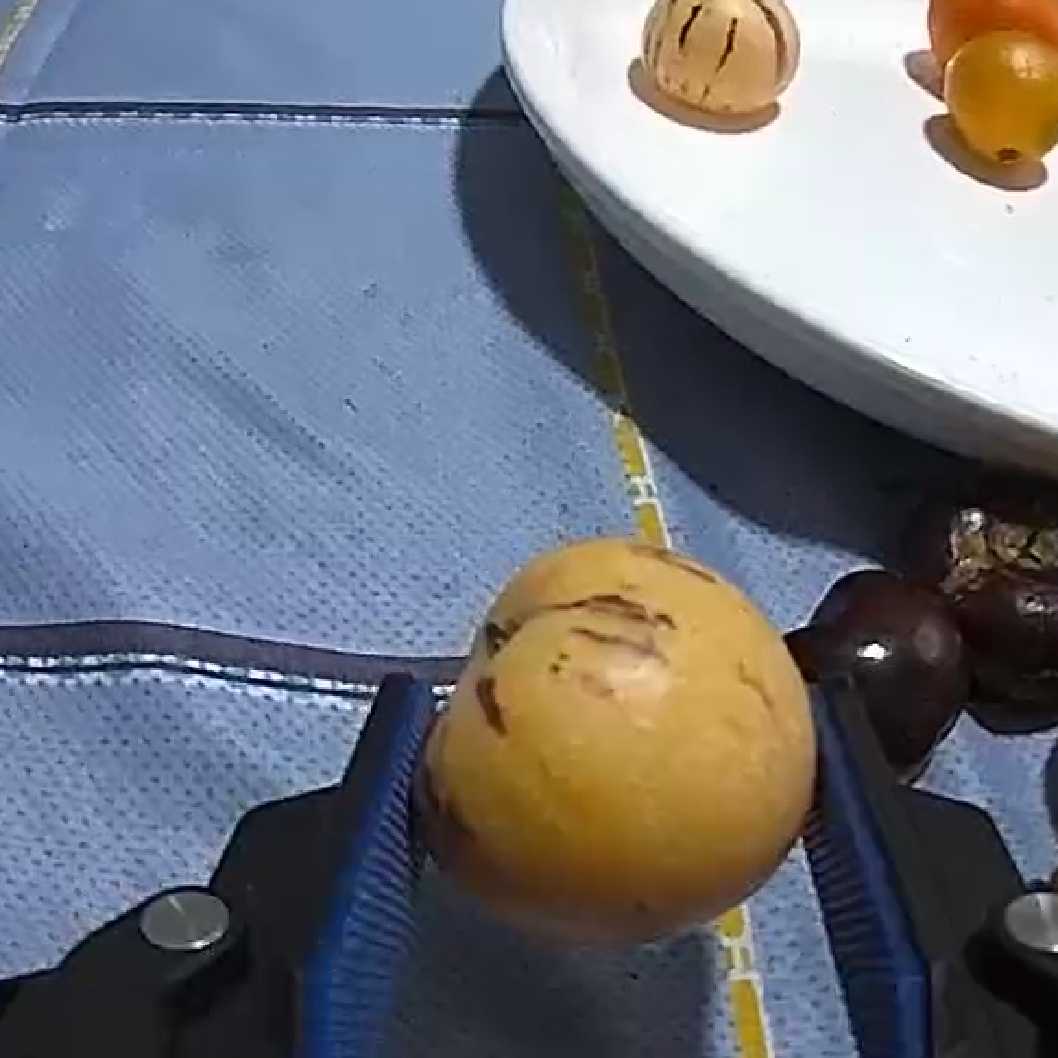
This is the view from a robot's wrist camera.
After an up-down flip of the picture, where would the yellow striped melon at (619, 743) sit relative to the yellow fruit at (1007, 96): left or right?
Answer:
Left.
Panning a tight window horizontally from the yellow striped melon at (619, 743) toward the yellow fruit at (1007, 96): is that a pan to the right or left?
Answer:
Right.
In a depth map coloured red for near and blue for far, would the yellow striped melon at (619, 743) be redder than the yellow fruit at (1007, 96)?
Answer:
Yes.
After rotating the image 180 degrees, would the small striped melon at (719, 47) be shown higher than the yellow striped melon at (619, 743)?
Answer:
No.
